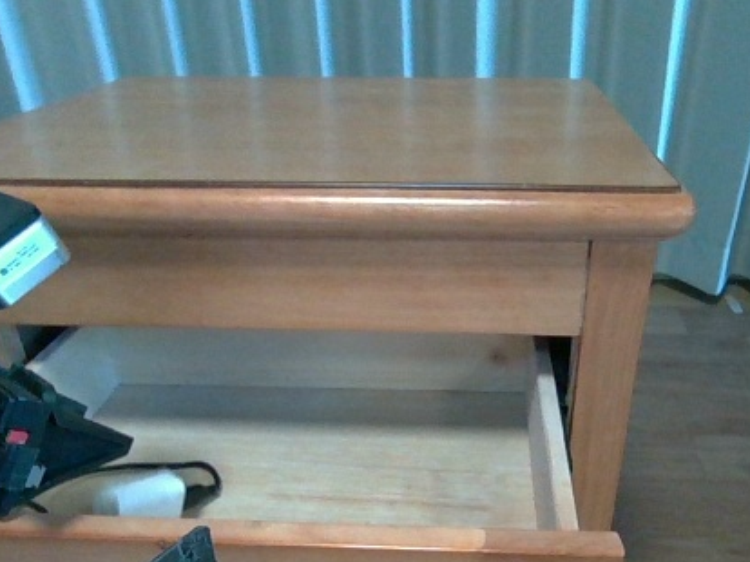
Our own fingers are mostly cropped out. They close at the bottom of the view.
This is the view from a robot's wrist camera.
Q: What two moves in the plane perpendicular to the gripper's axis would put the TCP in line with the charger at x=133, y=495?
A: Left 19.8 cm / down 21.0 cm
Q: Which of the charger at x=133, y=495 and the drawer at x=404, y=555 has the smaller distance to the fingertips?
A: The drawer
